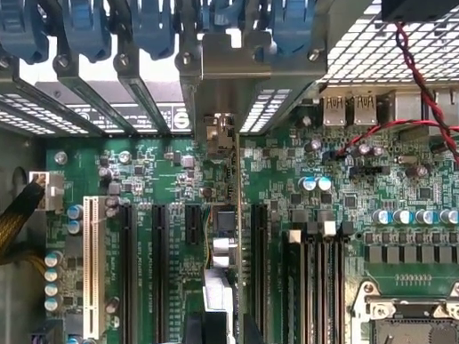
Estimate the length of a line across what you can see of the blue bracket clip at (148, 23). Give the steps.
Actual size ≈ 1.2 cm
Opposite edges: (132, 25), (173, 21)
Size in the image = sqrt((173 - 132)^2 + (25 - 21)^2) = 41 px
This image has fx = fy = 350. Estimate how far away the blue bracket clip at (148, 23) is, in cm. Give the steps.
Depth = focal length * actual size / size in the image = 350 * 1.2 / 41 = 10.2 cm
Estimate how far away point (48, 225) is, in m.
0.22
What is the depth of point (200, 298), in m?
0.22
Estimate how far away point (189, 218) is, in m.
0.21
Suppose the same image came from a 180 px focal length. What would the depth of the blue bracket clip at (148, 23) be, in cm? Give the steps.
Depth = focal length * actual size / size in the image = 180 * 1.2 / 41 = 5.3 cm
